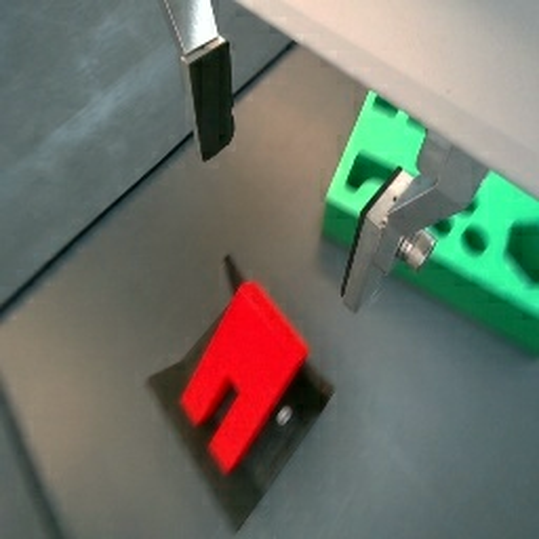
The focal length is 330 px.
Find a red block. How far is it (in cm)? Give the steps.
Position in the image: (255, 352)
Endpoints: (204, 356), (277, 401)
Apparent size = sqrt((277 - 204)**2 + (401 - 356)**2) = 86 px
True size ~ 6.8 cm
Distance from the camera = focal length * true size / apparent size = 330 * 6.8 / 86 = 26.1 cm
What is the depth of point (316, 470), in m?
0.288
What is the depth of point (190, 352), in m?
0.322
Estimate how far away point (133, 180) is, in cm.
38.9
